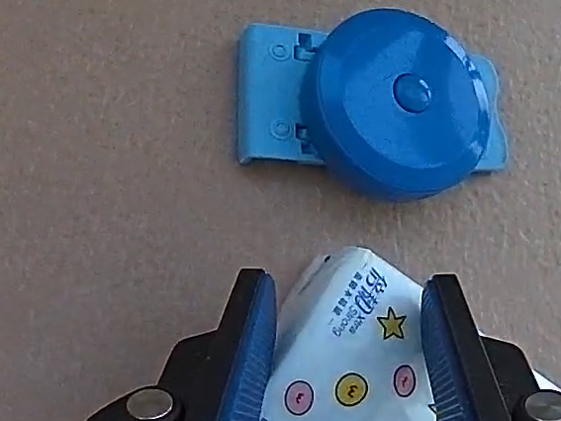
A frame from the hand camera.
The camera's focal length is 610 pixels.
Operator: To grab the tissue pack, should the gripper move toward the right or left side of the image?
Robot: right
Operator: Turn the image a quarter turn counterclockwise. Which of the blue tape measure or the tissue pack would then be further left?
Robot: the blue tape measure
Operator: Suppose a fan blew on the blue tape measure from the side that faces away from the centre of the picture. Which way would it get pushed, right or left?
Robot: left
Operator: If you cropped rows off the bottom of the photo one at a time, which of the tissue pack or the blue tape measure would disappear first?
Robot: the tissue pack
